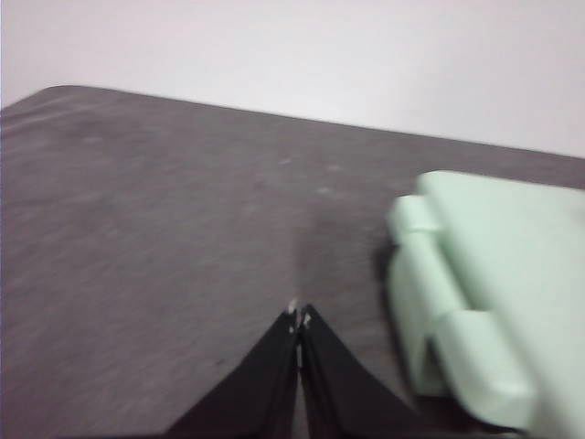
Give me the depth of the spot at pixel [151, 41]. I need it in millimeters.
649mm
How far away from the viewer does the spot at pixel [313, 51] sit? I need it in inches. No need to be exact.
26in
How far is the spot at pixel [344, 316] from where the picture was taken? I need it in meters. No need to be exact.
0.31m
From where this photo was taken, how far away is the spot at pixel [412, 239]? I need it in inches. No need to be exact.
11in
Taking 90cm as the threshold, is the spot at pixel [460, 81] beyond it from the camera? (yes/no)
no
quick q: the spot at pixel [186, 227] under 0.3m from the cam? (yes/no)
no
